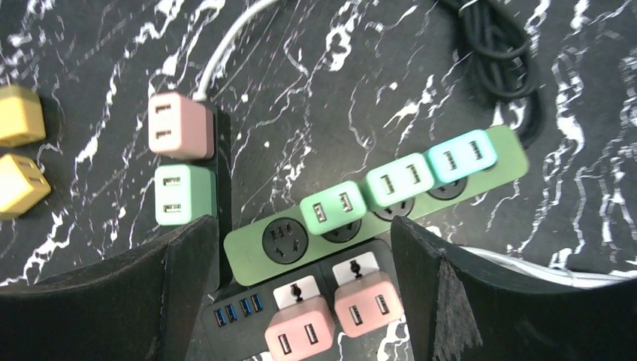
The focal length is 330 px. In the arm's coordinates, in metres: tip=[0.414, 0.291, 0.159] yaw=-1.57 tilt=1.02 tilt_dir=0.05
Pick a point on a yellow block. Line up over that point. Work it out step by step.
Yellow block: pixel (25, 187)
Spot straight below the gripper: (313, 224)
Error right in the image ≈ -0.254 m
Error up in the image ≈ 0.033 m
Image right, in the arm's axes = (cos(yaw), sin(yaw)) = (cos(-1.57), sin(-1.57)) = (0.001, -1.000)
Image up, in the arm's axes = (-sin(yaw), cos(yaw)) = (1.000, 0.001)
Move = error right · image right + error up · image up = -0.254 · (0.001, -1.000) + 0.033 · (1.000, 0.001) = (0.033, 0.254) m
Target = tip + move = (0.414, 0.291) + (0.033, 0.254) = (0.447, 0.545) m
Length of the move = √(0.033² + 0.254²) = 0.256 m
Lined up to begin with (within 0.02 m)? 0.256 ≥ 0.02, so no
